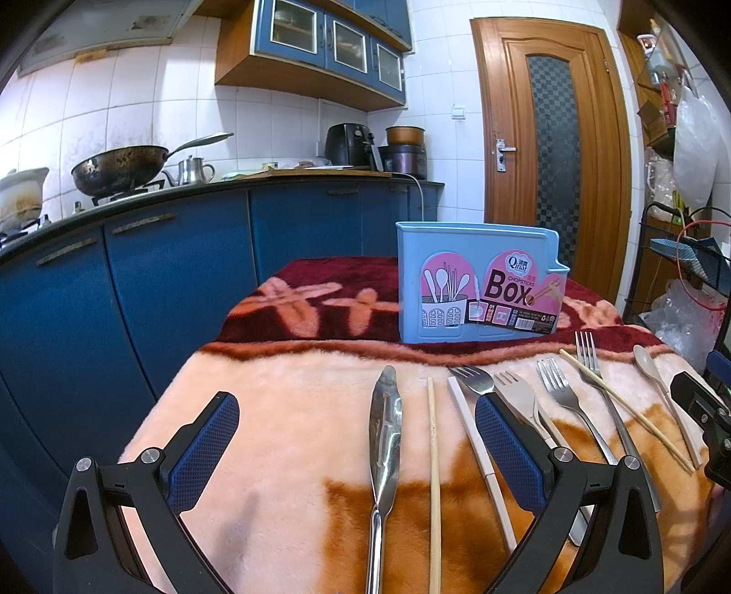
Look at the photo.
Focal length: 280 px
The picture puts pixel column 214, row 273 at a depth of 62.2 cm.
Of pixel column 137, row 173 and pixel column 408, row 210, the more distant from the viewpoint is pixel column 408, row 210.
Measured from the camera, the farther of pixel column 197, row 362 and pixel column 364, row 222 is pixel column 364, row 222.
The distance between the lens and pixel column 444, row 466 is 13.8 cm.
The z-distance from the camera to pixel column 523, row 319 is 25.5 cm.
